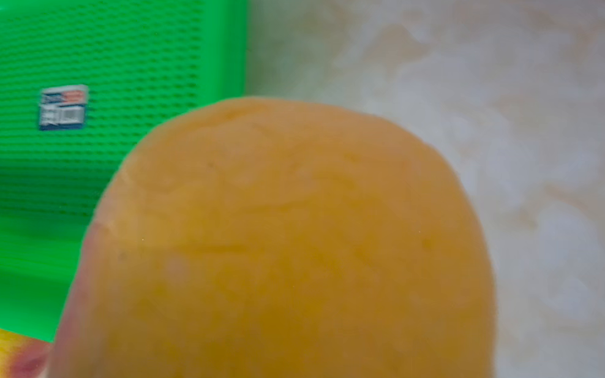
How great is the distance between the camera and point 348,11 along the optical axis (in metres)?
0.25

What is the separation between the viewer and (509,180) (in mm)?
229

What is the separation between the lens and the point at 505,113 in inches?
9.02

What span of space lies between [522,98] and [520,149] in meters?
0.03

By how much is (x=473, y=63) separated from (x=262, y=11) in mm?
135

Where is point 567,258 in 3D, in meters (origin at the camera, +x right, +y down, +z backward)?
(0.127, 0.030, -0.222)

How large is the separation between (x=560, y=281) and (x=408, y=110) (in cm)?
10.7

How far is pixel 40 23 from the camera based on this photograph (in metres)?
0.33

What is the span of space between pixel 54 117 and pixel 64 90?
0.077 ft

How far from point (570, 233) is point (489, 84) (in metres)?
0.08

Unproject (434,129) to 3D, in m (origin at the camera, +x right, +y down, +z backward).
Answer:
(0.072, -0.032, -0.239)

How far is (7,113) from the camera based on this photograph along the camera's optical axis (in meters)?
0.34

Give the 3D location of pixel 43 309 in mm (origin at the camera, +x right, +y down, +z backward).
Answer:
(-138, 59, -211)

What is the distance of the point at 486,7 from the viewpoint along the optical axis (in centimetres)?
23.2

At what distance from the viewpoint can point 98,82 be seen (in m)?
0.31

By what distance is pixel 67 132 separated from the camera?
315 millimetres

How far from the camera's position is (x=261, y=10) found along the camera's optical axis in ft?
0.89
